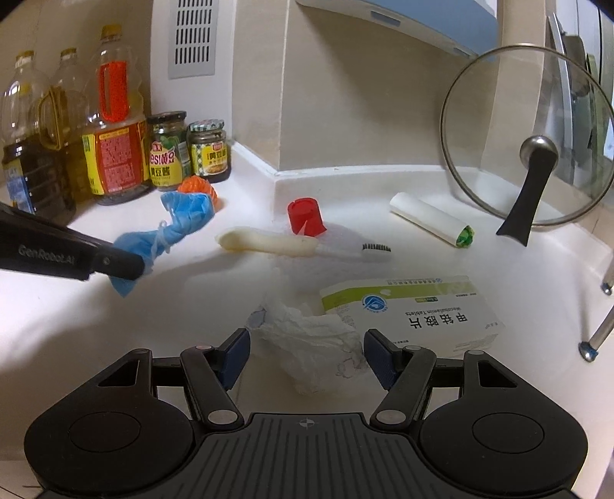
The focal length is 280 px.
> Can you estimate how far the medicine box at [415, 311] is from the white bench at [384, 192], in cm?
About 24.8 centimetres, straight-line.
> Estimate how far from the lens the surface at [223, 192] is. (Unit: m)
Roughly 0.412 metres.
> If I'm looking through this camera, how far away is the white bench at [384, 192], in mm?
Estimated at 398 millimetres.
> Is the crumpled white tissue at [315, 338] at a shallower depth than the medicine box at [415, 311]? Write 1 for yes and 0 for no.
1
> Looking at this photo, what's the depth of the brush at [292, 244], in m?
It's roughly 0.278 metres from the lens.
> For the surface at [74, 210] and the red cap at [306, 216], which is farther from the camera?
The surface at [74, 210] is the more distant one.
